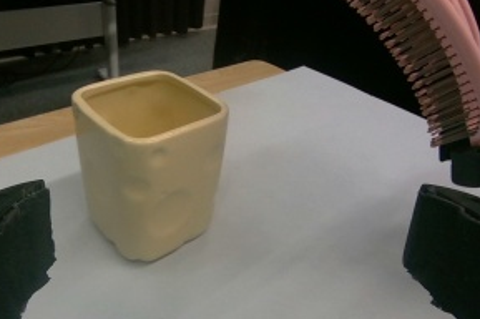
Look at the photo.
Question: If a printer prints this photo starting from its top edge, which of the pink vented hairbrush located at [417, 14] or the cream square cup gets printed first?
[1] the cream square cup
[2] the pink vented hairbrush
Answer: [2] the pink vented hairbrush

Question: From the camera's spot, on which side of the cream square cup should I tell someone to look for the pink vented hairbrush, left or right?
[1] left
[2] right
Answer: [2] right

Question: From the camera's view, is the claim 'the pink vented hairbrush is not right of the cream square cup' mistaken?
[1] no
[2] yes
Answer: [2] yes

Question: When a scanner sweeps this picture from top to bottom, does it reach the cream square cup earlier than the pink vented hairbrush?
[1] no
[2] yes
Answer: [1] no

